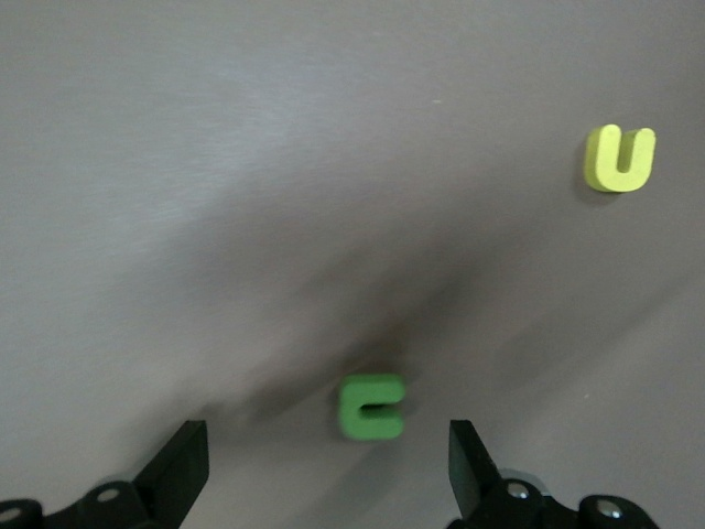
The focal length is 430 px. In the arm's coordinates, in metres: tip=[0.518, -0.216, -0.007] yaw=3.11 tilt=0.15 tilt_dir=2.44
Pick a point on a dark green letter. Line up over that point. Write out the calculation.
Dark green letter: at (372, 407)
Spot straight below the gripper: (328, 427)
Offset right in the image ≈ 0.017 m
Offset up in the image ≈ 0.009 m
Image right, in the arm's axes = (cos(yaw), sin(yaw)) = (cos(3.11), sin(3.11)) = (-1.000, 0.032)
Image up, in the arm's axes = (-sin(yaw), cos(yaw)) = (-0.032, -1.000)
Move = offset right × image right + offset up × image up = 0.017 × (-1.000, 0.032) + 0.009 × (-0.032, -1.000) = (-0.017, -0.008) m
New position = tip + move = (0.518, -0.216) + (-0.017, -0.008) = (0.501, -0.224) m
Length of the move = √((-0.017)² + (-0.008)²) = 0.019 m
Lined up to begin with (within 0.02 m)? 0.019 < 0.02, so yes
